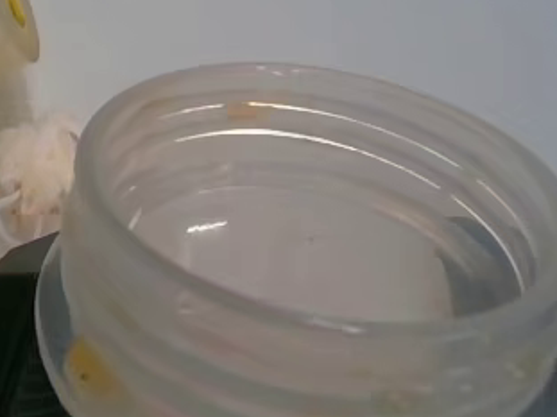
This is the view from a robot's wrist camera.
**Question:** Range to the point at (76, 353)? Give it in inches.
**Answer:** 2.6 in

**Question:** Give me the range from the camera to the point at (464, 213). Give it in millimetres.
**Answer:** 85 mm

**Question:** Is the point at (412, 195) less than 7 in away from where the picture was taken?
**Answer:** Yes

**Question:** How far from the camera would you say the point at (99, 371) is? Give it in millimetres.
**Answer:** 66 mm

